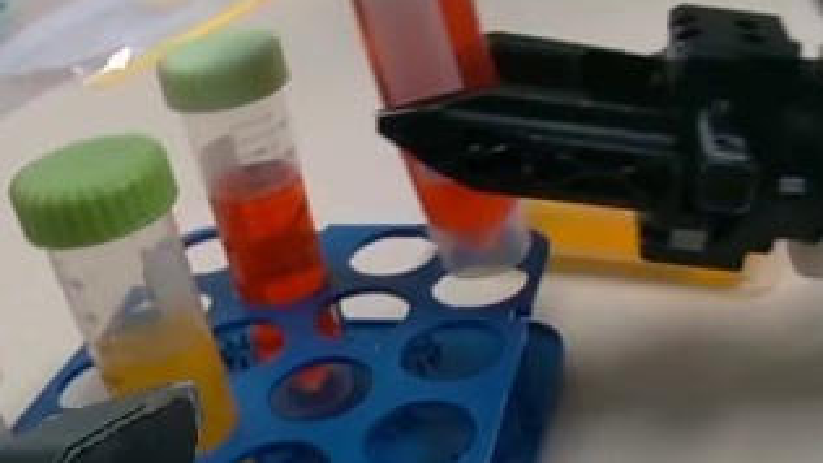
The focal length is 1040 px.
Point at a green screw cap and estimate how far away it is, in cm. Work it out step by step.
Position in the image: (235, 66)
Endpoints: (162, 91), (283, 50)
Size in pixels = √((283 − 162)² + (91 − 50)²) = 128 px
Real size ≈ 3.4 cm
Depth = focal length × real size ÷ size in pixels = 1040 × 3.4 ÷ 128 = 27.6 cm
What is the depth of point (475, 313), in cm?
28.8
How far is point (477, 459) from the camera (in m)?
0.236
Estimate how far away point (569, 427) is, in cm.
31.2
